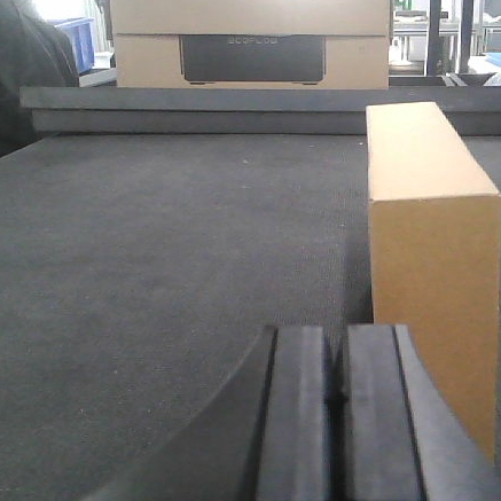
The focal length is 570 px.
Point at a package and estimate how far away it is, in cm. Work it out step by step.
Pixel: (435, 208)
Edges: (371, 282), (497, 280)
Size in pixels = sqrt((497 - 371)^2 + (282 - 280)^2) = 126 px
Real size: about 5.4 cm
Depth = focal length * real size / size in pixels = 570 * 5.4 / 126 = 24.4 cm
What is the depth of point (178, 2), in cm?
95.9
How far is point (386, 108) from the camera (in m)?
0.440
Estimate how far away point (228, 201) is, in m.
0.675
